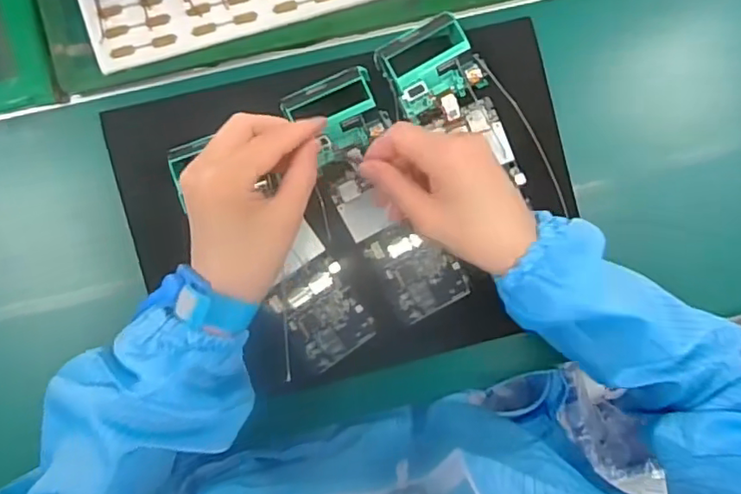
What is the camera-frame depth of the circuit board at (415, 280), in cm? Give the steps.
Edges: (391, 225), (437, 312)
True size across the line of sight ≈ 8.0 cm
Apparent size = √((437 - 391)² + (312 - 225)²) = 98 px
Focal length ≈ 580 px
Distance = focal length · true size / apparent size = 580 · 8.0 / 98 = 47.3 cm
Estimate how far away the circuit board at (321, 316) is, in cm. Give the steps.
Edges: (288, 274), (340, 362)
True size across the line of sight ≈ 8.1 cm
Apparent size = √((340 - 288)² + (362 - 274)²) = 102 px
Distance = focal length · true size / apparent size = 580 · 8.1 / 102 = 46.1 cm
